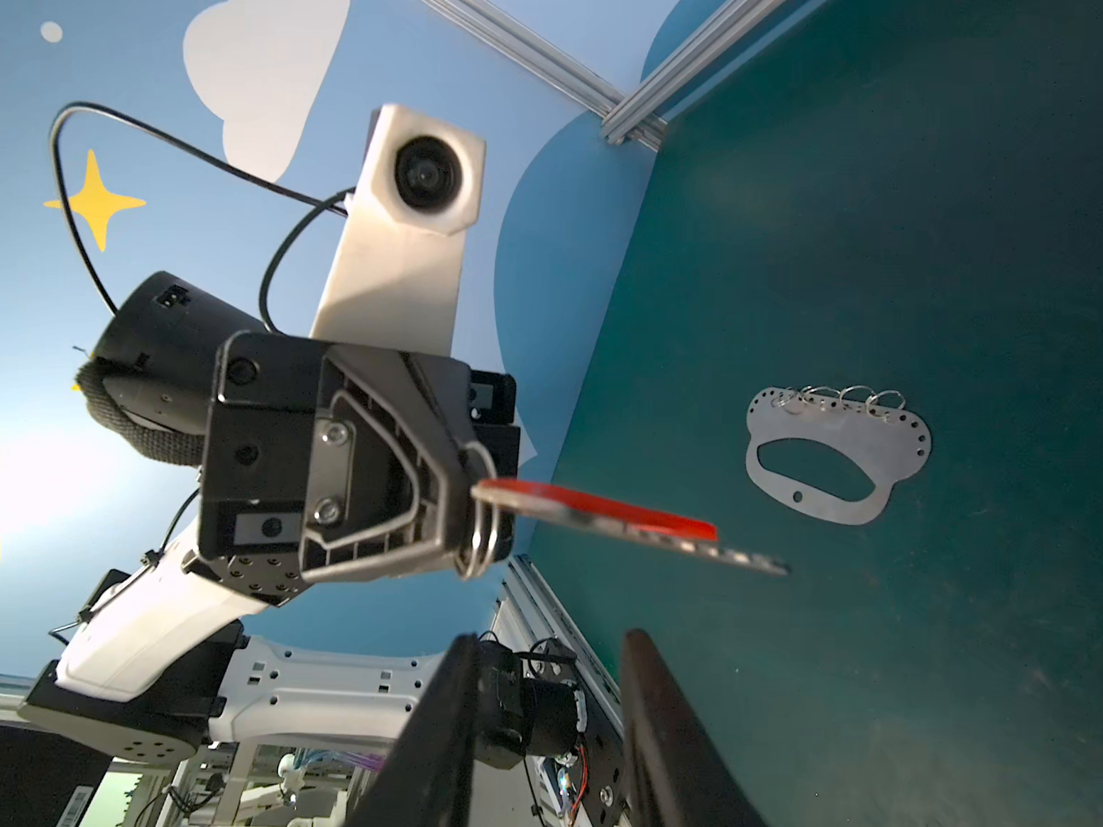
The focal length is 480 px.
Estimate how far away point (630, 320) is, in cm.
70.2
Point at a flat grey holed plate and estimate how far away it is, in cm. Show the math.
Location: (839, 448)
Endpoints: (746, 453), (928, 456)
Size in pixels = √((928 - 746)² + (456 - 453)²) = 182 px
Physical size ≈ 13.5 cm
Depth = focal length × physical size / size in pixels = 480 × 13.5 / 182 = 35.6 cm
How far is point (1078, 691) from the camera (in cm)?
21.0
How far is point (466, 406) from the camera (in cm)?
13.7
